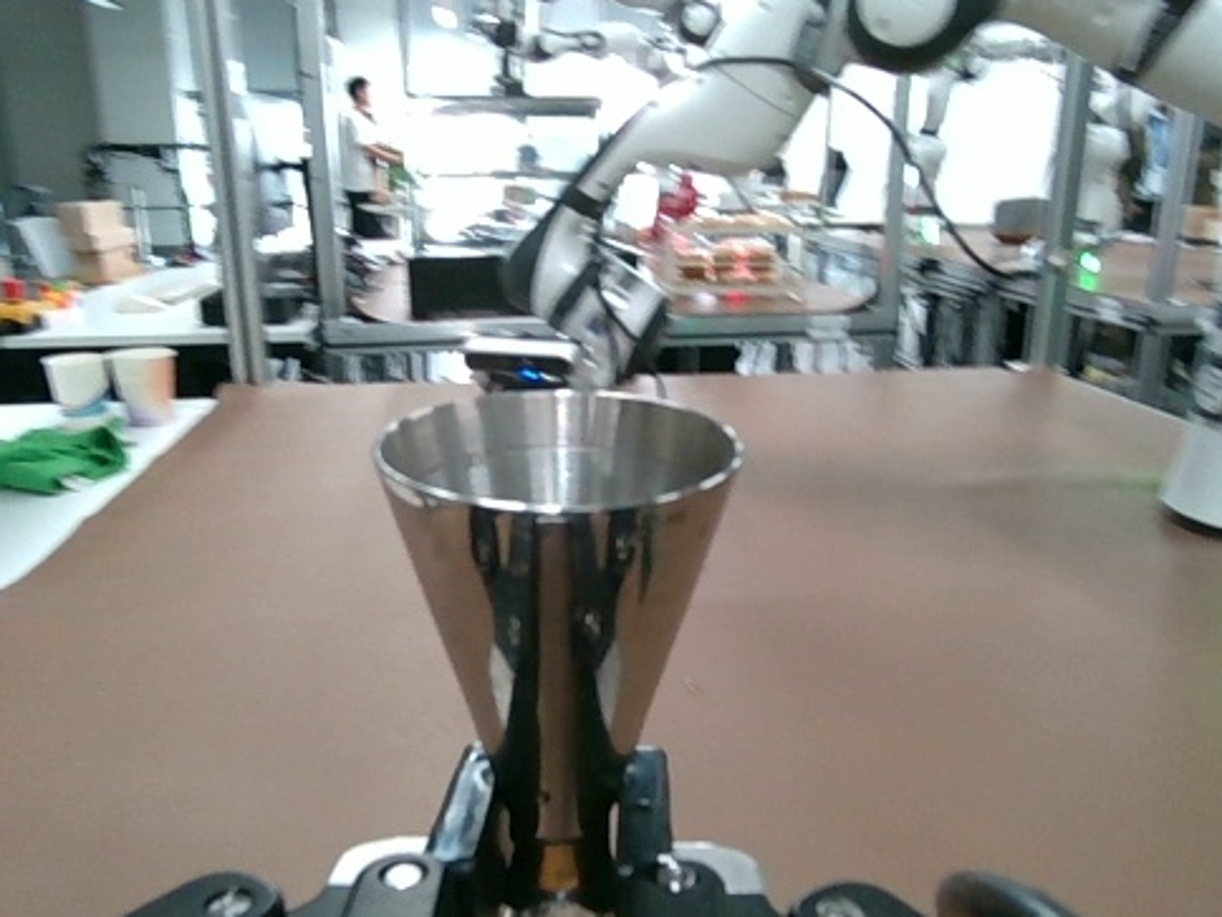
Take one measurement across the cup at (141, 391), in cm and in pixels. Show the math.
Physical size ~ 9.6 cm
Edges: (141, 347), (141, 425)
Size in the image = 425 - 347 = 78 px
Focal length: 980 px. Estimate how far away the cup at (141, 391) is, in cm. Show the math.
Distance from the camera = focal length * physical size / size in the image = 980 * 9.6 / 78 = 120.6 cm
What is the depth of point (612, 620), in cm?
11.7
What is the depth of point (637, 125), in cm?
91.2
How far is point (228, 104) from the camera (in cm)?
122.5
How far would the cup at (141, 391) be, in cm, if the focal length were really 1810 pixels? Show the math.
Distance from the camera = focal length * physical size / size in the image = 1810 * 9.6 / 78 = 222.8 cm
